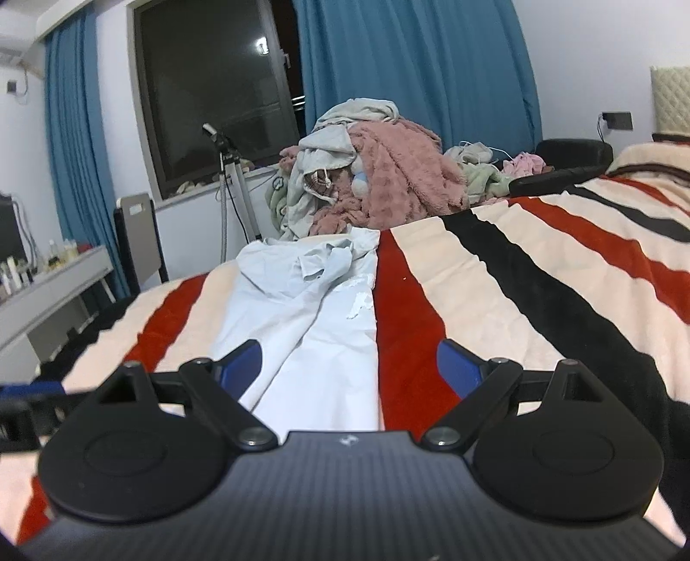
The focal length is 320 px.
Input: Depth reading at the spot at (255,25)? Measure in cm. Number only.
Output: 149.5
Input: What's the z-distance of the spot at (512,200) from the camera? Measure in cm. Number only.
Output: 74.1
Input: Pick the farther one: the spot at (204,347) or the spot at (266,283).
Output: spot at (266,283)
